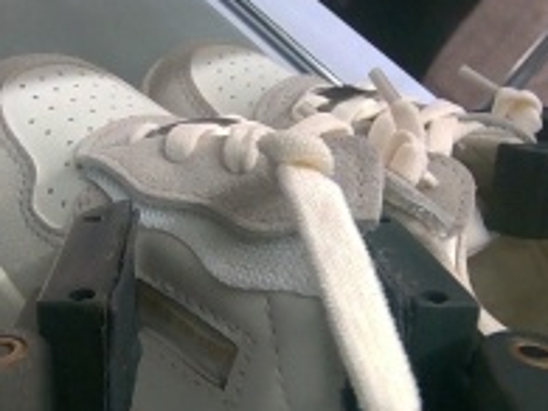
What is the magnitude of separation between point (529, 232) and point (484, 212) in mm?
13

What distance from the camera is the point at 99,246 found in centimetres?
8.4

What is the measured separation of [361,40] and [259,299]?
0.413m

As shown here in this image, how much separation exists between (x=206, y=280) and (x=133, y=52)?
0.249 meters

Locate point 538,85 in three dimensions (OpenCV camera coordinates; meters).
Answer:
(0.473, -0.216, 1.214)

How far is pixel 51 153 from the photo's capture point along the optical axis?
0.115 metres

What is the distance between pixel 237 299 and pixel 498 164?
97 millimetres

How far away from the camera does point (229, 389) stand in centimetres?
9.1

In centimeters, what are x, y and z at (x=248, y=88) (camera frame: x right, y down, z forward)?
(-0.8, -3.4, 18.2)

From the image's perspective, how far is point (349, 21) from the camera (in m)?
1.450

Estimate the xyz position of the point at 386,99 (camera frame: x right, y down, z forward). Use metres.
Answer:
(0.029, -0.027, 0.169)

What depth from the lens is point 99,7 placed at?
0.330 meters

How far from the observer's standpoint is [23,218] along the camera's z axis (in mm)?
109

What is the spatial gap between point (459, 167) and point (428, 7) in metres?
1.256

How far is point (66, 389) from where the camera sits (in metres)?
0.070

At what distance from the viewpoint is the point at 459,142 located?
0.565 feet

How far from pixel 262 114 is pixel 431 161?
48mm

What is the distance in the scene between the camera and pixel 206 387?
9.3 centimetres
